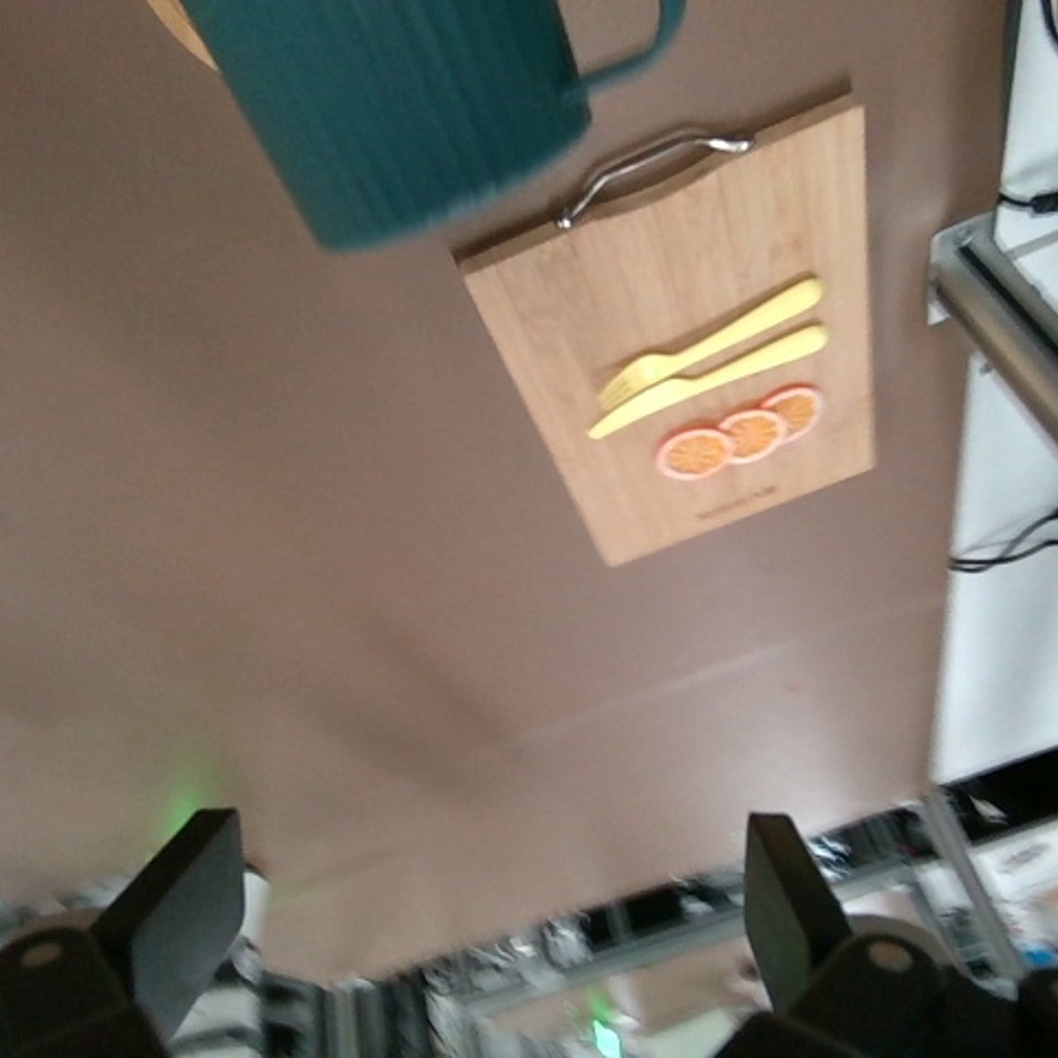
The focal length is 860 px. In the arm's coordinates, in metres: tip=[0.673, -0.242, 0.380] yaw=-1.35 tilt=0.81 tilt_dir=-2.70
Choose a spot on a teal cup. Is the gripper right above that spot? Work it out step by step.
Teal cup: pixel (395, 111)
Where the gripper would land: (336, 68)
Gap right in the picture ≈ 0.009 m
Gap up in the picture ≈ 0.090 m, after correcting for the viewing angle (in raw pixels, the point is below the landing spot)
Picture right, in the arm's axes = (cos(yaw), sin(yaw)) = (cos(-1.35), sin(-1.35)) = (0.219, -0.976)
Picture up, in the arm's axes = (-sin(yaw), cos(yaw)) = (0.976, 0.219)
Move = gap right * picture right + gap up * picture up = 0.009 * (0.219, -0.976) + 0.090 * (0.976, 0.219) = (0.090, 0.011) m
New position = tip + move = (0.673, -0.242) + (0.090, 0.011) = (0.763, -0.231) m
Length of the move = sqrt(0.090^2 + 0.011^2) = 0.091 m
Lined up (within 0.02 m)? 0.091 >= 0.02, so no
